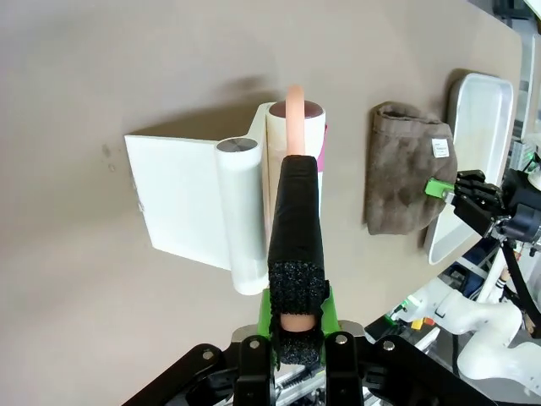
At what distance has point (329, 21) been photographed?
0.24 metres

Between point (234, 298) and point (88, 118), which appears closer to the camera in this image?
point (88, 118)

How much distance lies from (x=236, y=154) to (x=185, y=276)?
0.17m

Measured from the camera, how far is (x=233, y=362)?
0.310ft

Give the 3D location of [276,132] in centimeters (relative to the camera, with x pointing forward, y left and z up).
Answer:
(17.8, 0.0, 5.3)

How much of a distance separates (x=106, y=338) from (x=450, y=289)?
86.2 cm

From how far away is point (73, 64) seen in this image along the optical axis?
159 millimetres

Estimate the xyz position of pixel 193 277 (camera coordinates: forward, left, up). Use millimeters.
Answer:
(293, 82, -57)

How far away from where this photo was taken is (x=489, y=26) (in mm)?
387

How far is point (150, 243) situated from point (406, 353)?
225mm

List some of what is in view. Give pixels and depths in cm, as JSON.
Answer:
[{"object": "white stand", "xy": [182, 202], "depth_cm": 20.9}, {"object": "handle", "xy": [296, 222], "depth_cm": 11.8}]

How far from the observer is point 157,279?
0.27 m

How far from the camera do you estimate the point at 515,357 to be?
0.57 meters

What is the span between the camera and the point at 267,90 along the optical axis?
24.7cm

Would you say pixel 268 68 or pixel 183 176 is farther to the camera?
pixel 268 68

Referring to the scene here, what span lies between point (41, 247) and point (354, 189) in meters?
0.34

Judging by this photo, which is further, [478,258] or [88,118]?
[478,258]

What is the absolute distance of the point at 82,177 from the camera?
197 mm
